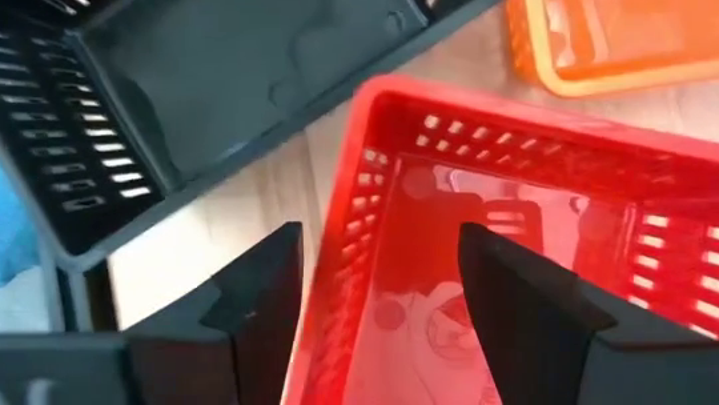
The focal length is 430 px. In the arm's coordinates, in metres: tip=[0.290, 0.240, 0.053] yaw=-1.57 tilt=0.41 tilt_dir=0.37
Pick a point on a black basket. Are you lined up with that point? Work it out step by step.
Black basket: at (149, 45)
Spot straight below the gripper: (393, 217)
Error right in the image ≈ -0.103 m
Error up in the image ≈ 0.071 m
Image right, in the arm's axes = (cos(yaw), sin(yaw)) = (cos(-1.57), sin(-1.57)) = (0.001, -1.000)
Image up, in the arm's axes = (-sin(yaw), cos(yaw)) = (1.000, 0.001)
Move = error right × image right + error up × image up = -0.103 × (0.001, -1.000) + 0.071 × (1.000, 0.001) = (0.071, 0.103) m
Target = tip + move = (0.290, 0.240) + (0.071, 0.103) = (0.361, 0.343) m
Distance to move = √(0.071² + 0.103²) = 0.125 m
Lined up (within 0.02 m)? 0.125 ≥ 0.02, so no
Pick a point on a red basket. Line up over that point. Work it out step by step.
Red basket: at (641, 204)
Spot straight below the gripper: (393, 217)
Error right in the image ≈ 0.088 m
Error up in the image ≈ 0.005 m
Image right, in the arm's axes = (cos(yaw), sin(yaw)) = (cos(-1.57), sin(-1.57)) = (0.001, -1.000)
Image up, in the arm's axes = (-sin(yaw), cos(yaw)) = (1.000, 0.001)
Move = error right × image right + error up × image up = 0.088 × (0.001, -1.000) + 0.005 × (1.000, 0.001) = (0.005, -0.088) m
Target = tip + move = (0.290, 0.240) + (0.005, -0.088) = (0.295, 0.152) m
Distance to move = √(0.005² + (-0.088)²) = 0.088 m
Already lined up (within 0.02 m)? 0.088 ≥ 0.02, so no
